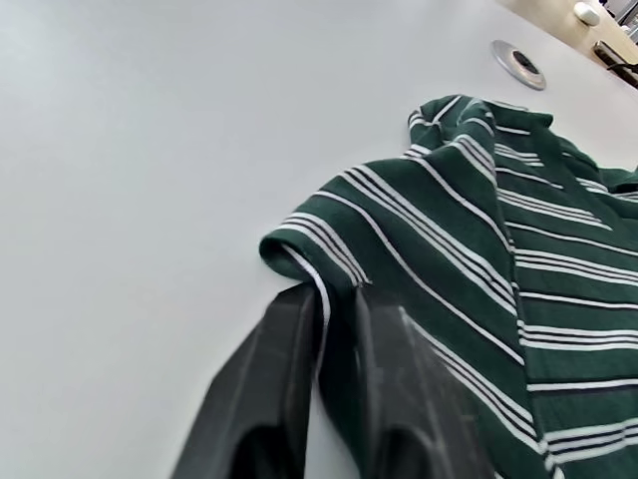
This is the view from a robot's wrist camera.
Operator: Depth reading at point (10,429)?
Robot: about 6.3 cm
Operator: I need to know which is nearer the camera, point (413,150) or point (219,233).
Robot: point (219,233)
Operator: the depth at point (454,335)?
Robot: about 10.7 cm
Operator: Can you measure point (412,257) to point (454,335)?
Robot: about 3.1 cm
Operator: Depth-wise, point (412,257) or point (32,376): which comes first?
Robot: point (32,376)
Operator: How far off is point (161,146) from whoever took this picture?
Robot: about 10.4 cm
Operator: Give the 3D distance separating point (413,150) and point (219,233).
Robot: about 10.7 cm
